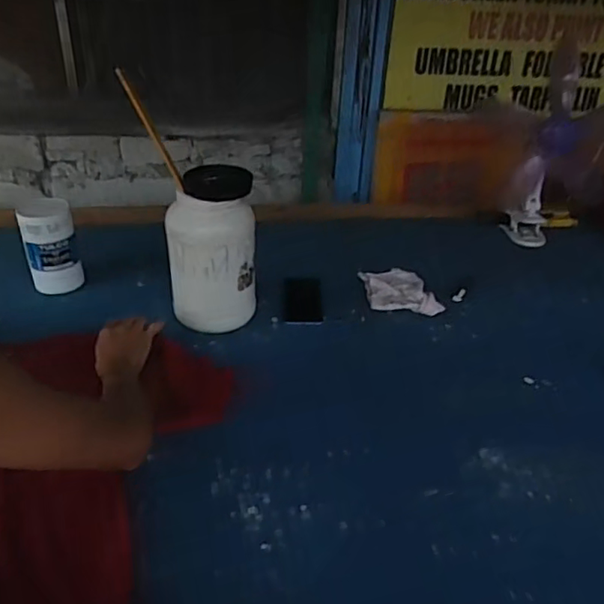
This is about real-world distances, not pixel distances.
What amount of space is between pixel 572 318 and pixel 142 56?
1263 mm

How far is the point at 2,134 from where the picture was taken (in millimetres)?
1544

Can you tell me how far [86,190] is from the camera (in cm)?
164.7

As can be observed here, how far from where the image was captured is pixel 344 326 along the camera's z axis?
3.588ft

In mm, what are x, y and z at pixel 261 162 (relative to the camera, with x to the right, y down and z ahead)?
(-121, -414, 1700)

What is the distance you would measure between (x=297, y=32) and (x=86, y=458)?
1277 millimetres

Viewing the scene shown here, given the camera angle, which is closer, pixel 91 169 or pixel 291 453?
pixel 291 453

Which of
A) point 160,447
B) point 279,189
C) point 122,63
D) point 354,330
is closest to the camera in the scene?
point 160,447

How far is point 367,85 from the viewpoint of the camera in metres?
1.603

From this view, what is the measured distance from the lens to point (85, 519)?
69.1cm

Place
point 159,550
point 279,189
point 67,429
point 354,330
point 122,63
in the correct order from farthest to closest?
point 279,189
point 122,63
point 354,330
point 159,550
point 67,429

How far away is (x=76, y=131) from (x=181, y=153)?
0.287m

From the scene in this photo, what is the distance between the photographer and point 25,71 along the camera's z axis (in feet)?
5.087

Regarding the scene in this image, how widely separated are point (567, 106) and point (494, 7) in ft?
1.535

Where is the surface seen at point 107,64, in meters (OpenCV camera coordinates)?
(-0.528, -0.646, 1.555)

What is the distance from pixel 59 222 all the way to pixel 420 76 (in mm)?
1035

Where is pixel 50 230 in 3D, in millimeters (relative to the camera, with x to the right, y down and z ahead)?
(-478, -136, 1089)

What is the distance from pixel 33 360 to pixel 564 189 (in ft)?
4.382

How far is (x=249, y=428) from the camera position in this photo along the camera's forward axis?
84.2cm

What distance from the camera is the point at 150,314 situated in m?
1.080

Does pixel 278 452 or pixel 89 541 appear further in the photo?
pixel 278 452

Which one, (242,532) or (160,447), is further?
(160,447)

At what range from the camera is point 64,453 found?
22.27 inches
